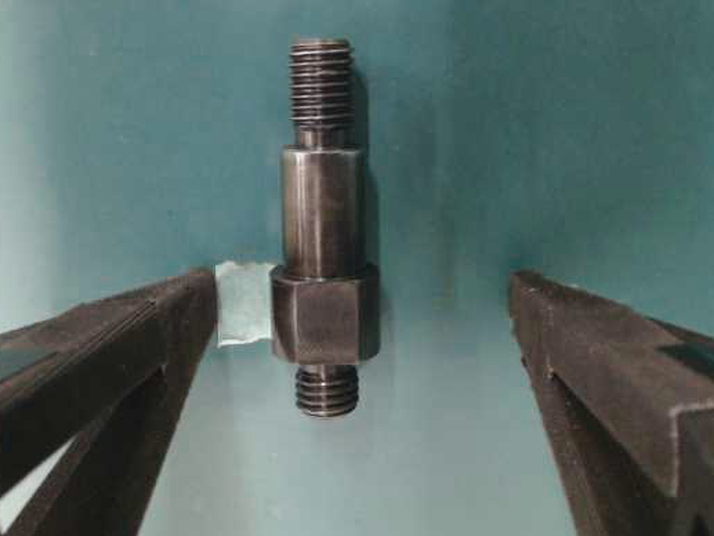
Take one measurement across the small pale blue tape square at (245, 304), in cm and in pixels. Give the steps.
Actual size ~ 1.6 cm
Edge pixels: (245, 263), (245, 343)
Size in the image = 343 - 263 = 80 px
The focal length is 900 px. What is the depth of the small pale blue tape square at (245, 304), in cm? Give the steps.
Distance = focal length * actual size / size in the image = 900 * 1.6 / 80 = 18.0 cm
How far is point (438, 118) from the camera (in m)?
0.163
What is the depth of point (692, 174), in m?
0.171
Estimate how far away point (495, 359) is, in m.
0.179
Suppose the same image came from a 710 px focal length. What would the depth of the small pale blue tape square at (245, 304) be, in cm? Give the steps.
Distance = focal length * actual size / size in the image = 710 * 1.6 / 80 = 14.2 cm
